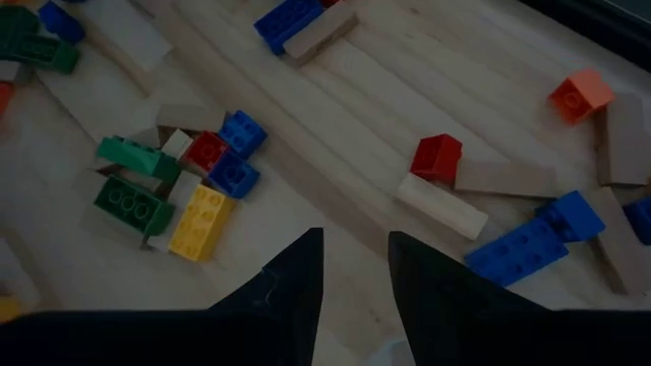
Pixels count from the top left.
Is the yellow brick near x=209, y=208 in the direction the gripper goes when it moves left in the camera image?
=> yes
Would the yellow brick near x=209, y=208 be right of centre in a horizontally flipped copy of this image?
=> yes
